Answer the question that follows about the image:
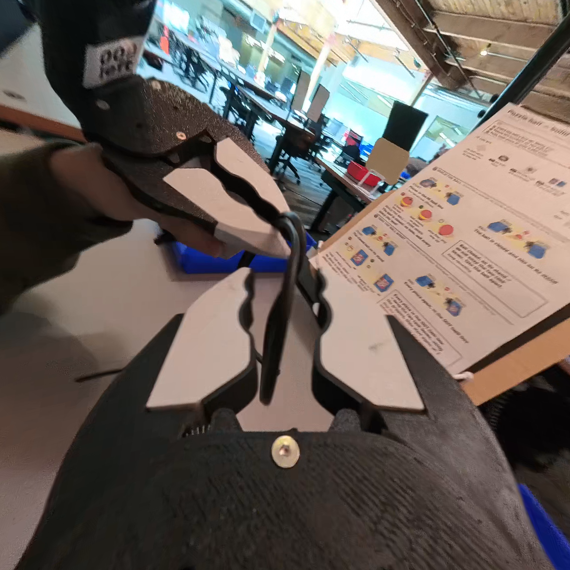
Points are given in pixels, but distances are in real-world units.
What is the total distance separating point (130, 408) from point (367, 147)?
5722mm

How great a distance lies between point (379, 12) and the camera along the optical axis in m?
4.502

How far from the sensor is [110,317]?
328mm

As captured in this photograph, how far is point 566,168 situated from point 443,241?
7.40 inches

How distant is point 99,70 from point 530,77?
86.6 cm

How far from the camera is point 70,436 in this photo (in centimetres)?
23.0

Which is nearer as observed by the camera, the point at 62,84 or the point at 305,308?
the point at 62,84

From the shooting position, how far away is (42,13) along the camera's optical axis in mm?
110

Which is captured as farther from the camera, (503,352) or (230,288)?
(503,352)

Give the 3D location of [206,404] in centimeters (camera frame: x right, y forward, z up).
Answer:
(-2.1, 6.5, -3.2)

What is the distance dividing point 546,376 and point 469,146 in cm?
136.1

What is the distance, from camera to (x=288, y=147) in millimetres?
3405

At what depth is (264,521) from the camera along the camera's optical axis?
41 millimetres

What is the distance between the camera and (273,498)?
1.72 inches

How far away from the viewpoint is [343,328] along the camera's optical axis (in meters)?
0.088

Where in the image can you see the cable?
[274,333]

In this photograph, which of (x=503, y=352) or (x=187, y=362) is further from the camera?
(x=503, y=352)

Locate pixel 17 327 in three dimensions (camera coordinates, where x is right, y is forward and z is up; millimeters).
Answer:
(-305, 272, -49)
